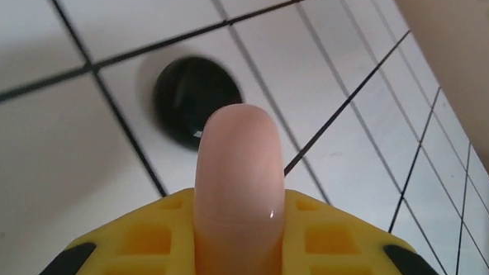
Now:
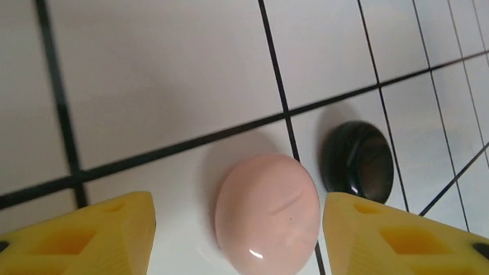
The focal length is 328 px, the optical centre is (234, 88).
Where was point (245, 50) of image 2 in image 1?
[7, 7]
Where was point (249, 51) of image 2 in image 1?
[14, 7]
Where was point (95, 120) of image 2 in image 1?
out of view
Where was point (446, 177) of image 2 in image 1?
[338, 99]
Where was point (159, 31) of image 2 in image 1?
out of view
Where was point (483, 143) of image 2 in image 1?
[376, 60]
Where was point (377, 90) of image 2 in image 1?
[225, 27]
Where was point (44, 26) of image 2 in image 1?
out of view
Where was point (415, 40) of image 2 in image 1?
out of view
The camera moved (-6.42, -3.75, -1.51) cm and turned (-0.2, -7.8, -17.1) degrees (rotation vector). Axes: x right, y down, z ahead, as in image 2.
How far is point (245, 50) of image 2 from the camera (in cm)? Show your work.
Match in image 1: (7, 7)
Lens distortion: small
Without the rotation = (7, 7) rotated by (0.2, 7.8, 17.1) degrees = (97, -41)
Disparity in x = 97 − 245 = -148 px
Pixels from centre = 97 − 234 = -137 px
Depth = (focal length × move right − pixels from centre × move ahead) / disparity = (328 × (-6.42) − (-137) × (-1.51)) / (-148) = (-2105.76 − 206.87) / (-148) = -2312.63 / (-148) = 15.6 cm
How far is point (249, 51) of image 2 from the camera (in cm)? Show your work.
Match in image 1: (14, 7)
Lens distortion: small
Without the rotation = (14, 7) rotated by (0.2, 7.8, 17.1) degrees = (103, -39)
Disparity in x = 103 − 249 = -146 px
Pixels from centre = 103 − 234 = -131 px
Depth = (focal length × move right − pixels from centre × move ahead) / disparity = (328 × (-6.42) − (-131) × (-1.51)) / (-146) = (-2105.76 − 197.81) / (-146) = -2303.57 / (-146) = 15.8 cm
